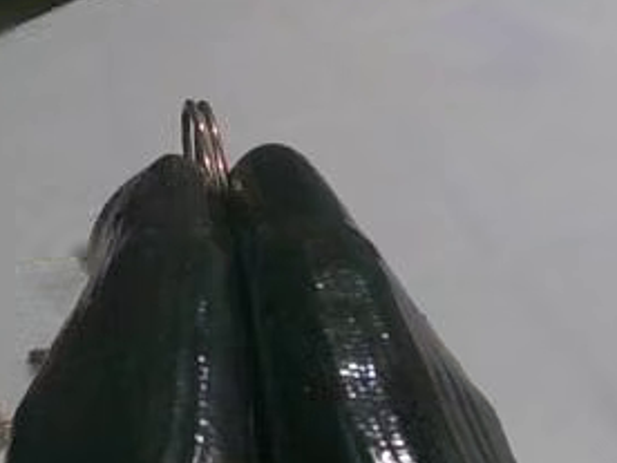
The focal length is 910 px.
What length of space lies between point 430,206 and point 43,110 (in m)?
0.18

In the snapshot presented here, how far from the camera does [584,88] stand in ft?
1.35

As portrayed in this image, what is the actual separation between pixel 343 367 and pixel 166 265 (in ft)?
0.05

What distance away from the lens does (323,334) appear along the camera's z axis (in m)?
0.07

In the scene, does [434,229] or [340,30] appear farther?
[340,30]

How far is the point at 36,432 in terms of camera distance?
62 millimetres

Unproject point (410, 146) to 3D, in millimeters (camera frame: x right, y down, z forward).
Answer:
(39, -34, 365)

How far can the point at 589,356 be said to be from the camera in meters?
0.26

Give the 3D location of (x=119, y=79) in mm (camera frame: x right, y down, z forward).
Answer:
(-92, -74, 430)

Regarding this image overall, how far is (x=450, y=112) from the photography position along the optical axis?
1.284 feet

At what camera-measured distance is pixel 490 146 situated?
0.36 meters

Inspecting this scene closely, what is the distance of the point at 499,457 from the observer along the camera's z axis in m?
0.07

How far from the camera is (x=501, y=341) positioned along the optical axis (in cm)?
26.3

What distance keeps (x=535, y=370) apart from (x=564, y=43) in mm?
254

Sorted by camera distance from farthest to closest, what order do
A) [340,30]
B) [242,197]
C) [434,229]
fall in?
[340,30] > [434,229] > [242,197]

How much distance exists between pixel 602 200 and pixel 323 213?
0.27 meters

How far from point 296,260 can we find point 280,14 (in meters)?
0.46

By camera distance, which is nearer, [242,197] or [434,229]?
[242,197]

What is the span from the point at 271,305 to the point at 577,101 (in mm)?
356

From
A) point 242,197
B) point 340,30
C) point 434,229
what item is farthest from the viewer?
point 340,30

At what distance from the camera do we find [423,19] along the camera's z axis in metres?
0.50

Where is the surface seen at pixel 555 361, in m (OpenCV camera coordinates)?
(0.063, 0.033, 0.256)

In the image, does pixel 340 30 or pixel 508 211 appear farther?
pixel 340 30
